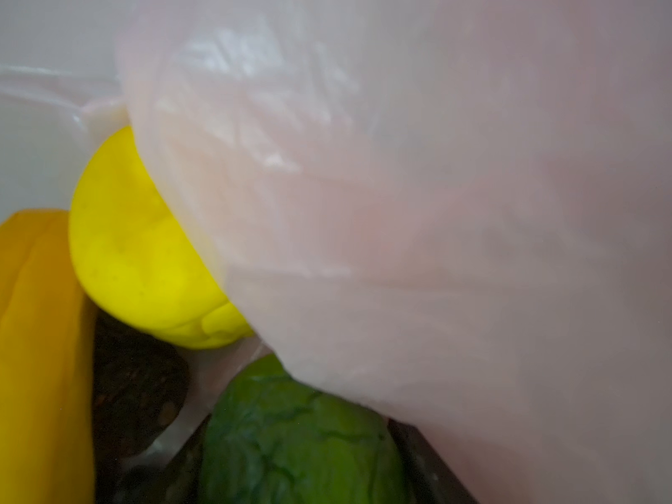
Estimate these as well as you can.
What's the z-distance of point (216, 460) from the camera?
6 cm
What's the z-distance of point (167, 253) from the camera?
6 cm
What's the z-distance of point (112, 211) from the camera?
7 cm
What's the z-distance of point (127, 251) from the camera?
6 cm
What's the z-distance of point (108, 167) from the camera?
7 cm
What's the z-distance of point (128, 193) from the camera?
7 cm
